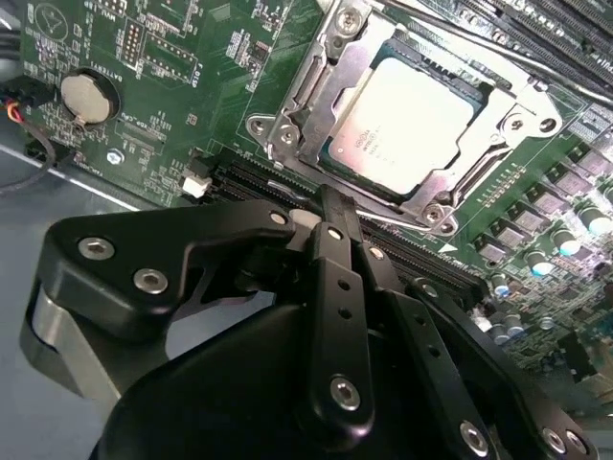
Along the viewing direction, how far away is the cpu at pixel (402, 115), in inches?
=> 5.4 in
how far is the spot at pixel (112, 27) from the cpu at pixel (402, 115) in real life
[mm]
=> 112 mm
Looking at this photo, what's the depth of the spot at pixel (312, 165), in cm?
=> 15.6 cm
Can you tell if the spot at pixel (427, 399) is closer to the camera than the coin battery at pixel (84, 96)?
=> yes
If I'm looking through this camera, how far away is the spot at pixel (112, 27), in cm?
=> 14.0 cm
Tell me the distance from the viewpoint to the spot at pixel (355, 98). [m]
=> 0.137 m
